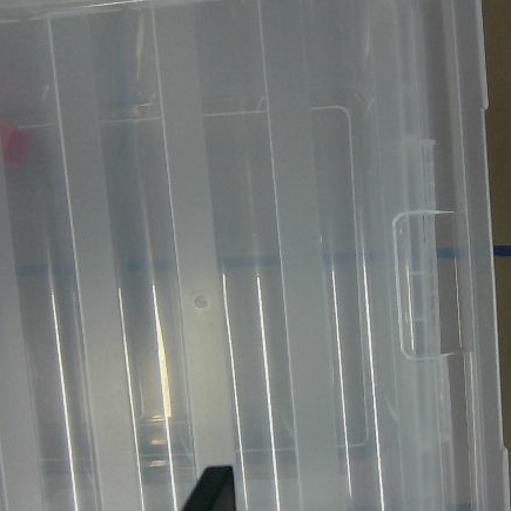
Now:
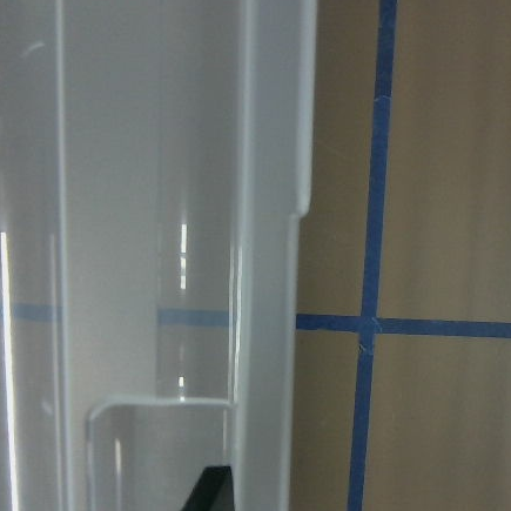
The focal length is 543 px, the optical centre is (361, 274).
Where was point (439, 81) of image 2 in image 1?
out of view
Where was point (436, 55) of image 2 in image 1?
out of view
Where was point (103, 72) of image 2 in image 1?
[486, 96]
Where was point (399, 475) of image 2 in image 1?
out of view
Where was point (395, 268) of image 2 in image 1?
out of view
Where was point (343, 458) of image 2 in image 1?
out of view
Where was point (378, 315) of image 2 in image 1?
out of view
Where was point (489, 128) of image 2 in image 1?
out of view
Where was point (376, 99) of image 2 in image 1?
out of view
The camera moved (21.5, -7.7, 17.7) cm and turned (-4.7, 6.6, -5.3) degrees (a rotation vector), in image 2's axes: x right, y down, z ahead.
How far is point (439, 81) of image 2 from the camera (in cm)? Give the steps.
In image 1: out of view, so can't triangulate
Estimated depth ≈ 32.0 cm
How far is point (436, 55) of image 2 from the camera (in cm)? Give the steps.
In image 1: out of view, so can't triangulate
Estimated depth ≈ 31.8 cm
